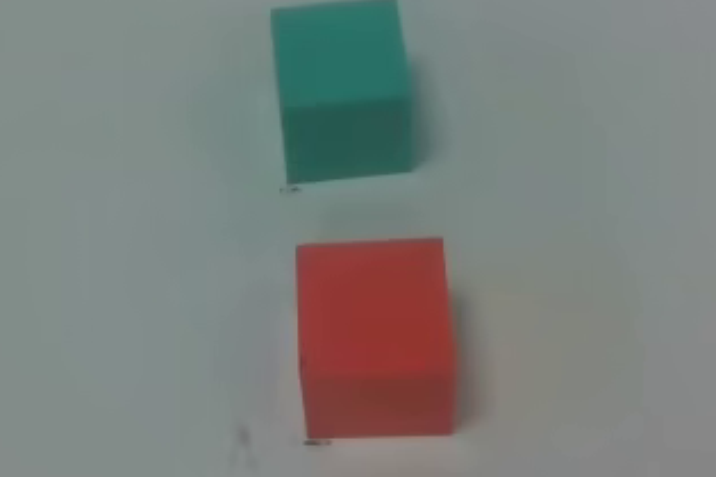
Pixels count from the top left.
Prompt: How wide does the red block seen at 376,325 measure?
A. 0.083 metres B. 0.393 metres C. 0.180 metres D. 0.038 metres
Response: D

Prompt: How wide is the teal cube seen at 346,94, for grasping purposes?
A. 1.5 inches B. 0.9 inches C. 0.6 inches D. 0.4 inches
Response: A

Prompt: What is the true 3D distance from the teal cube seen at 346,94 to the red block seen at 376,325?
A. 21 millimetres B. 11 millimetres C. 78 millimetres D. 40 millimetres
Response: C

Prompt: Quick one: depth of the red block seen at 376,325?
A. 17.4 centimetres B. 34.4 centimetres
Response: B

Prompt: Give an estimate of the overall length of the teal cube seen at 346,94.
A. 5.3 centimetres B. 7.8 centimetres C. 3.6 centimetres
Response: A

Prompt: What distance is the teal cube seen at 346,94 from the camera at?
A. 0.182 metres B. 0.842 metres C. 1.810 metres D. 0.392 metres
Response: D

